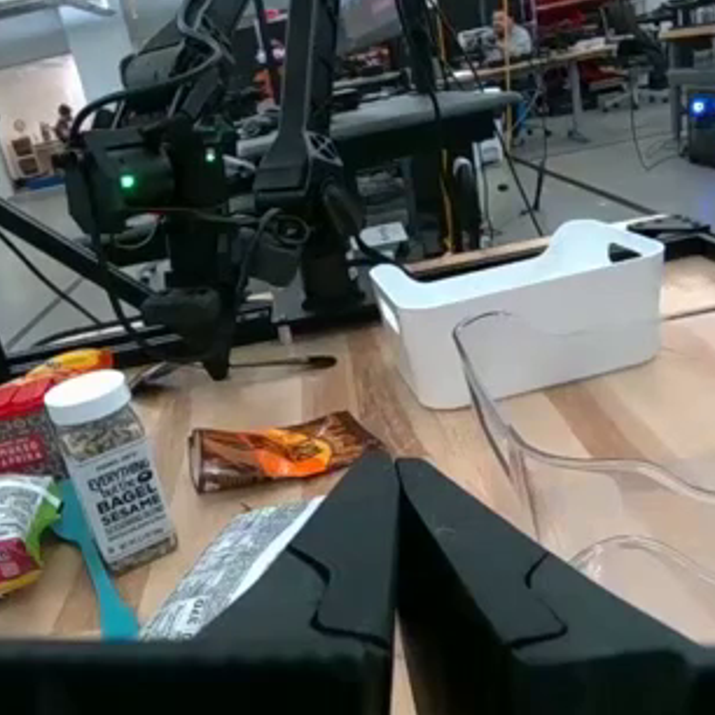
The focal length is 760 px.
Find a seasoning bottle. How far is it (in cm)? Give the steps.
Position in the image: (99, 426)
Endpoints: (81, 377), (143, 561)
Size in pixels = √((143 − 81)² + (561 − 377)²) = 194 px
Real size ≈ 11.3 cm
Distance = focal length × real size ÷ size in pixels = 760 × 11.3 ÷ 194 = 44.3 cm
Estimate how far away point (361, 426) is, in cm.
54.7
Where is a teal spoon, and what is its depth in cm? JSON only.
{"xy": [120, 622], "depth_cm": 39.1}
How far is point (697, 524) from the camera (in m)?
0.38
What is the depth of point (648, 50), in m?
4.53
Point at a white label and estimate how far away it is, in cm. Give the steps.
Position in the image: (115, 480)
Endpoints: (85, 513), (159, 492)
Size in pixels = √((159 − 85)² + (513 − 492)²) = 77 px
Real size ≈ 4.2 cm
Distance = focal length × real size ÷ size in pixels = 760 × 4.2 ÷ 77 = 41.5 cm
